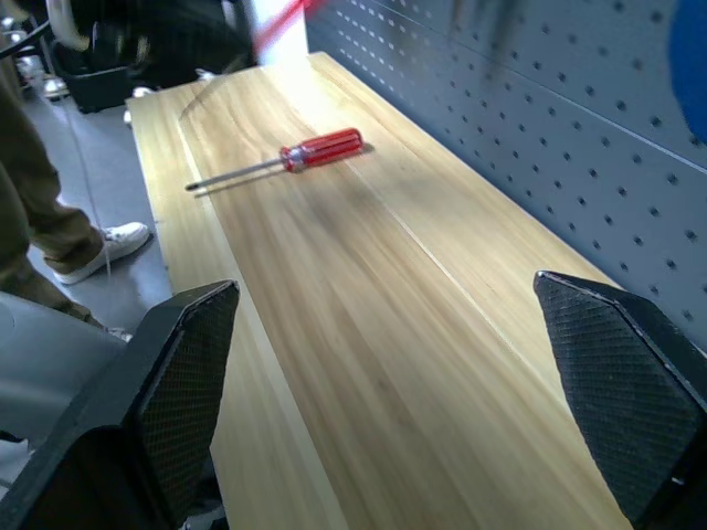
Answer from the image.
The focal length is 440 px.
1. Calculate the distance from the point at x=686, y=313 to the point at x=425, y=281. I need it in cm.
16.9 cm
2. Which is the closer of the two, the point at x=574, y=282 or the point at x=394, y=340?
the point at x=574, y=282
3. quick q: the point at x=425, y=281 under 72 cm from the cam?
yep
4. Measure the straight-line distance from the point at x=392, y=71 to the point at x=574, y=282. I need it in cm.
46.7 cm
